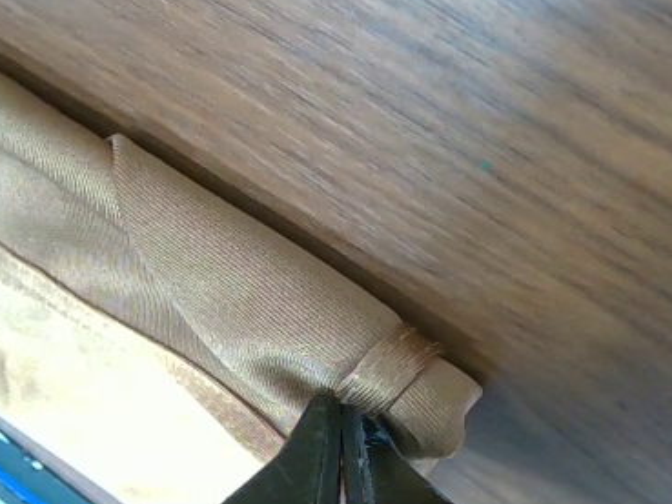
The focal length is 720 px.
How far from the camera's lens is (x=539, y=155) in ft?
0.306

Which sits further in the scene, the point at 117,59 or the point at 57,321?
the point at 57,321

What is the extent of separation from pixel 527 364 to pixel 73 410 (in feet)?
0.545

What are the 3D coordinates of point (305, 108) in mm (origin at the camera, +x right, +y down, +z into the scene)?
(-5, -22, 111)

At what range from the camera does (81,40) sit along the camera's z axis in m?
0.131

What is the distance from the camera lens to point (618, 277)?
9.7cm

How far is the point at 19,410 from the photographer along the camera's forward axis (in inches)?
9.75

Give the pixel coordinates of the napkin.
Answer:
(419,388)

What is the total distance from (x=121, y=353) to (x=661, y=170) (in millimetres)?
149

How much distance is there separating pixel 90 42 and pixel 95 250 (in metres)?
0.051

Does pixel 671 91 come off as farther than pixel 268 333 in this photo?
No

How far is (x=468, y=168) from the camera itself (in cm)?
10.1

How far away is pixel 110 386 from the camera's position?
21.0 cm

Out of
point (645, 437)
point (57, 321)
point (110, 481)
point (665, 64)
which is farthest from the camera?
point (110, 481)

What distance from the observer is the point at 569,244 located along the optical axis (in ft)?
0.324

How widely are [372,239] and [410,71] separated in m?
0.032

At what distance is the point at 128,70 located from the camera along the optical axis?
0.129 meters

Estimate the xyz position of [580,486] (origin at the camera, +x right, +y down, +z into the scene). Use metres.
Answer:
(0.045, 0.043, 0.128)
